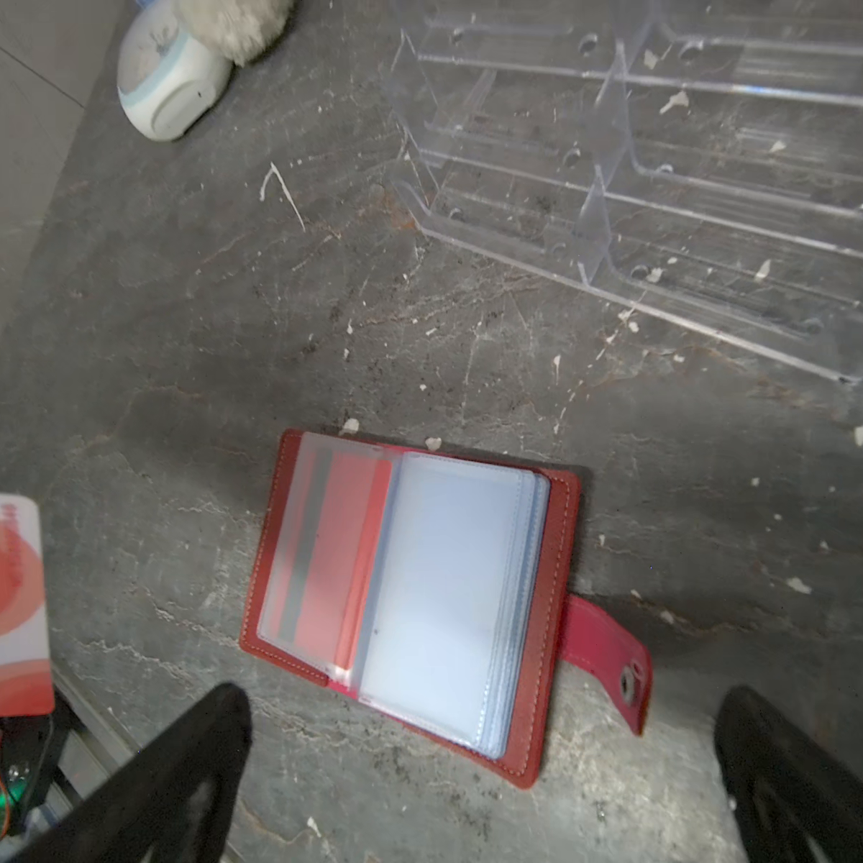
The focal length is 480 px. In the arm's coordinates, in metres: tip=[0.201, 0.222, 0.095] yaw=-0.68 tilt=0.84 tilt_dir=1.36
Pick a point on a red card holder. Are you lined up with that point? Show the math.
Red card holder: pixel (595, 642)
Going straight down, the gripper lands at: (588, 649)
Offset right in the image ≈ 0.002 m
Offset up in the image ≈ 0.002 m
Image right, in the arm's axes = (cos(yaw), sin(yaw)) = (cos(-0.68), sin(-0.68)) = (0.778, -0.629)
Image up, in the arm's axes = (-sin(yaw), cos(yaw)) = (0.629, 0.778)
Move = offset right × image right + offset up × image up = 0.002 × (0.778, -0.629) + 0.002 × (0.629, 0.778) = (0.003, 0.000) m
New position = tip + move = (0.201, 0.222) + (0.003, 0.000) = (0.204, 0.222) m
Distance to move = √(0.003² + 0.000²) = 0.003 m
Lined up (within 0.02 m)? 0.003 < 0.02, so yes
